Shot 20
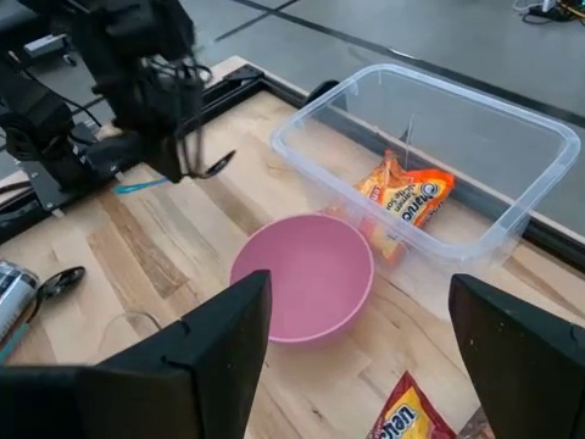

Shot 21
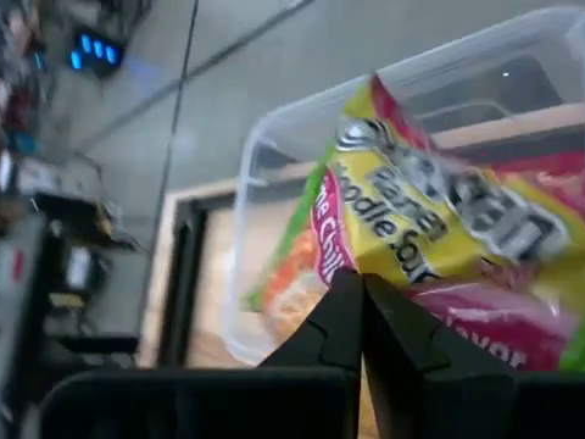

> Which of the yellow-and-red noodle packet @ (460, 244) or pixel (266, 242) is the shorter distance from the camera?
yellow-and-red noodle packet @ (460, 244)
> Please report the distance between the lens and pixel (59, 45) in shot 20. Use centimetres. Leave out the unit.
360.1
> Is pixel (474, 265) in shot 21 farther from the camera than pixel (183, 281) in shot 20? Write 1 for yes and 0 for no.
0
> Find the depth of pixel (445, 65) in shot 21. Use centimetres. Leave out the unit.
21.0
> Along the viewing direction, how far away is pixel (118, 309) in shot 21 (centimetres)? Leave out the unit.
321.3
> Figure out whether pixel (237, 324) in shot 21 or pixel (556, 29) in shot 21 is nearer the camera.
pixel (556, 29) in shot 21
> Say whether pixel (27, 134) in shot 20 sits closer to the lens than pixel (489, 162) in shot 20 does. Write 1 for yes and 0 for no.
0
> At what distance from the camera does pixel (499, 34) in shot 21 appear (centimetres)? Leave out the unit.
18.6
